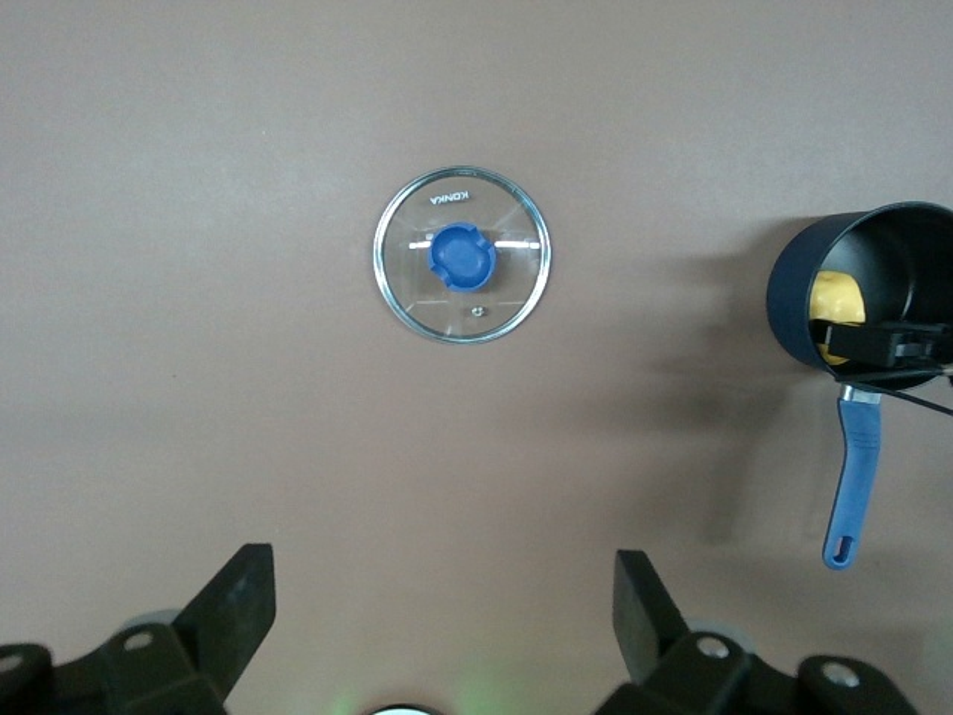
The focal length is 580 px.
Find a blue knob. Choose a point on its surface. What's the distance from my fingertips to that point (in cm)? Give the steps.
Where the fingertips would meet: at (444, 582), depth ≈ 16.4 cm
Blue knob: at (462, 256), depth ≈ 52.2 cm
Forward = object depth - fingertip depth = 52.2 - 16.4 = 35.8 cm
Right of the fingertips ≈ -0.7 cm
Down from the fingertips ≈ -15.9 cm
Distance = √(forward² + right² + down²) = √(35.8² + (-0.7)² + (-15.9)²) = 39.2 cm
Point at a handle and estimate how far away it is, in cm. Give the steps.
Location: (858, 405)
Opposite edges: (844, 567), (862, 391)
Size in pixels = √((862 - 844)² + (567 - 391)²) = 177 px
Physical size ≈ 17.1 cm
Distance from the camera = focal length × physical size / size in pixels = 580 × 17.1 / 177 = 56.0 cm
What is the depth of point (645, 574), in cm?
13.4
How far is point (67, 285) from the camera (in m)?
0.570
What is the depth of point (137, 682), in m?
0.091
